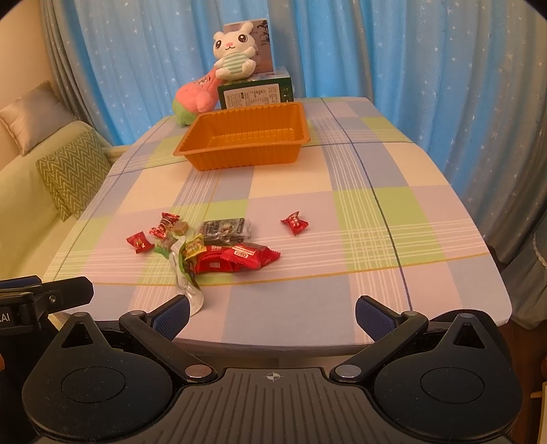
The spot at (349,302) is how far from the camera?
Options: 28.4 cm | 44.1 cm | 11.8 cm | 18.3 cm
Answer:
28.4 cm
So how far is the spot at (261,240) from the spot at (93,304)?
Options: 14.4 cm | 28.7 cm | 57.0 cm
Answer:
28.7 cm
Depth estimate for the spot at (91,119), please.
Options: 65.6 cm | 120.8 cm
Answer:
120.8 cm
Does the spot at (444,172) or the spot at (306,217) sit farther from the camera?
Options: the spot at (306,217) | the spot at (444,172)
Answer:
the spot at (444,172)
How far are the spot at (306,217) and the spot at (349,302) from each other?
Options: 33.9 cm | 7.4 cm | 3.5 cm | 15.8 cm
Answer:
15.8 cm
